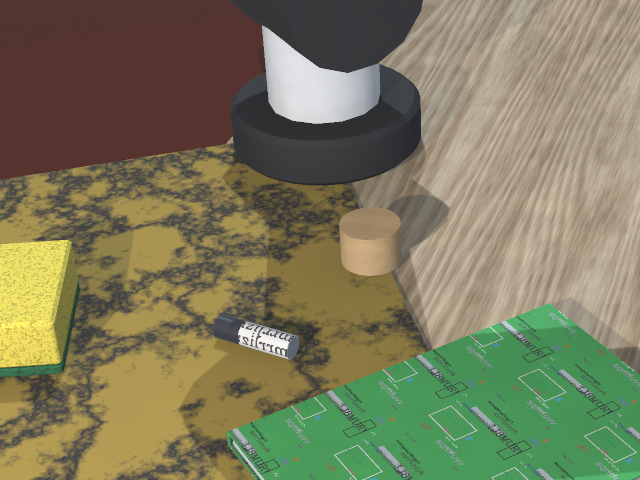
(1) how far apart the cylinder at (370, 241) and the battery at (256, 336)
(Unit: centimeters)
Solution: roughly 10.1 centimeters
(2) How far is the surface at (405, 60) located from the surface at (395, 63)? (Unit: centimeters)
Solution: roughly 0.9 centimeters
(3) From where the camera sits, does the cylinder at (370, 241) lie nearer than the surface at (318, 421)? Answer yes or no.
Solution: no
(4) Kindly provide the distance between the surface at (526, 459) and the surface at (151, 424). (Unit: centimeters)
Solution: roughly 20.2 centimeters
